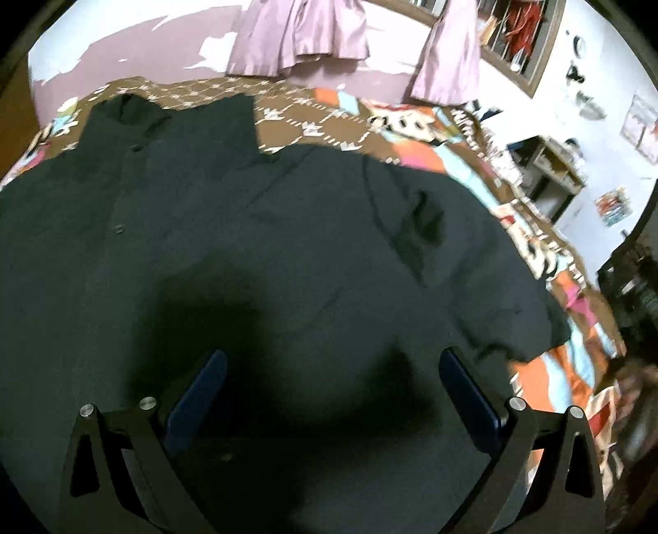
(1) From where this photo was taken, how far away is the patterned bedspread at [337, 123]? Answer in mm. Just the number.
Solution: 350
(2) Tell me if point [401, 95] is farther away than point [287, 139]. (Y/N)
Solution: Y
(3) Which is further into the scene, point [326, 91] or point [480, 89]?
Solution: point [480, 89]
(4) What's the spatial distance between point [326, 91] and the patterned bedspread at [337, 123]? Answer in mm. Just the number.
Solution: 448
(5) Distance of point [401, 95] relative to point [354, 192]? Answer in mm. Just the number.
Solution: 1043
